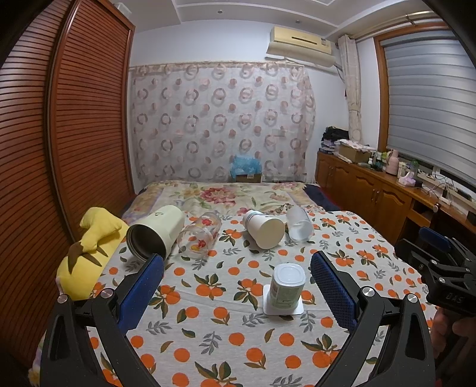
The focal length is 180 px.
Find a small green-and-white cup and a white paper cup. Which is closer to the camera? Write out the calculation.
Small green-and-white cup: pixel (287, 284), depth ≈ 21.6 cm
White paper cup: pixel (263, 227), depth ≈ 35.7 cm
Comparison: 21.6 < 35.7
Answer: small green-and-white cup
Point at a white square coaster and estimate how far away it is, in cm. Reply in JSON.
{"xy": [283, 310], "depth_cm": 23.7}
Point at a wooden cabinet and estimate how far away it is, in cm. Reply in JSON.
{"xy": [386, 196], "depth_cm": 112.8}
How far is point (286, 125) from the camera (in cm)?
207.0
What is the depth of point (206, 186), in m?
1.52
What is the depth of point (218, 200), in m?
1.29
